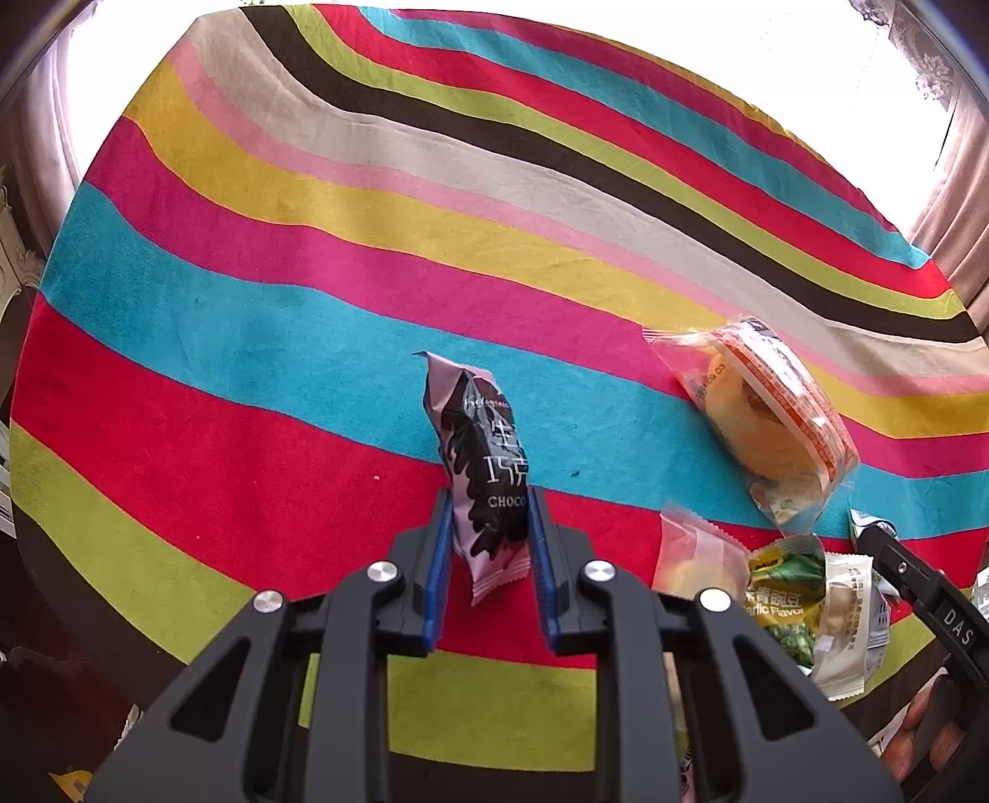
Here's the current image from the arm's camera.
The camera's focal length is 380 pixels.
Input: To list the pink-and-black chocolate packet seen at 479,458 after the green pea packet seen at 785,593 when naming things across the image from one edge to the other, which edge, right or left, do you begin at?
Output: right
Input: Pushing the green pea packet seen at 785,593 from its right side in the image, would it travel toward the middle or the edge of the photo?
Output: the middle
